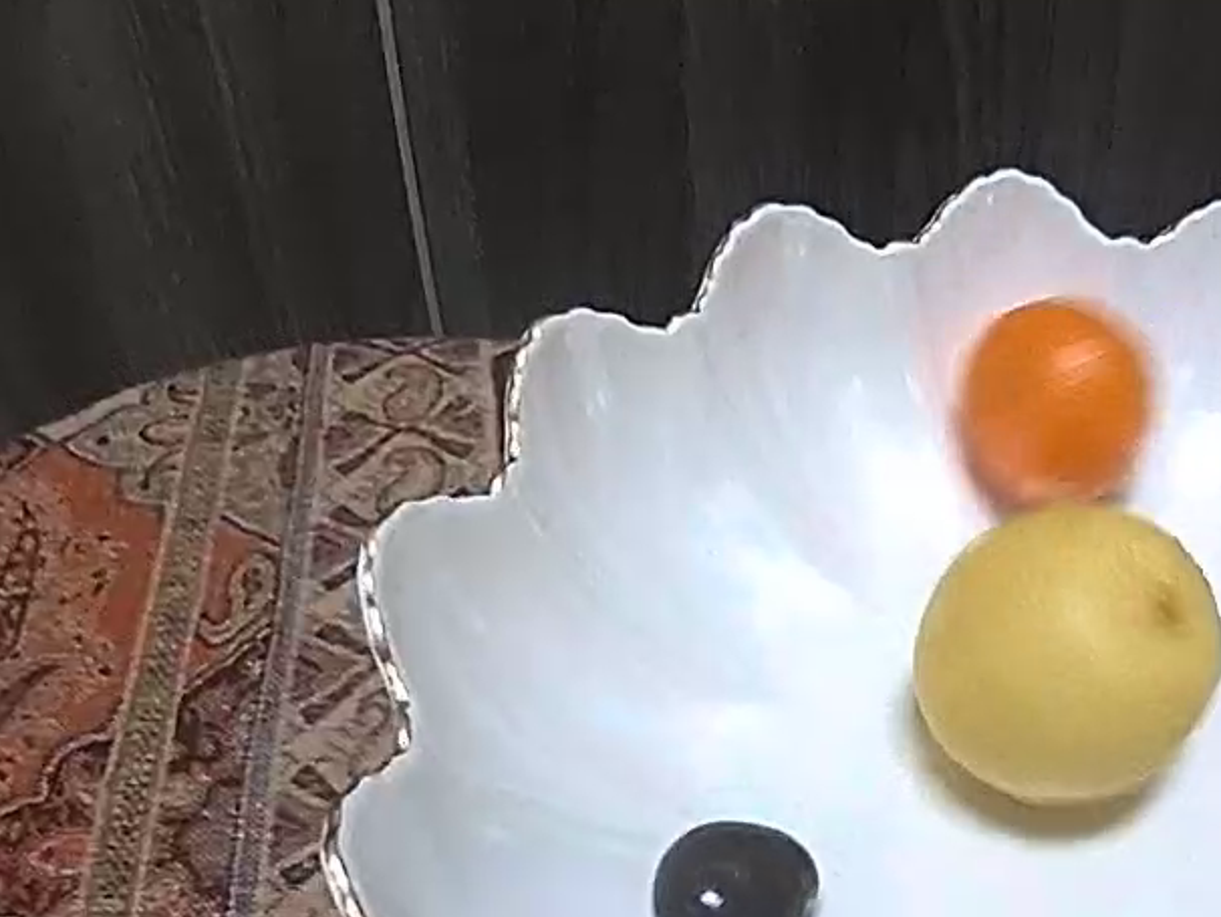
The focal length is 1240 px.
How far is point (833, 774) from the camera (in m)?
0.25
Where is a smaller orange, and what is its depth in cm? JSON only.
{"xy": [1058, 387], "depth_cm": 27.2}
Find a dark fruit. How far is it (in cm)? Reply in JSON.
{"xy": [734, 887], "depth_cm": 20.4}
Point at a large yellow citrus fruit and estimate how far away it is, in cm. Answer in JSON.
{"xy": [1068, 641], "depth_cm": 20.7}
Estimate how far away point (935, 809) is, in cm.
24.5
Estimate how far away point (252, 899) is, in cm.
23.1
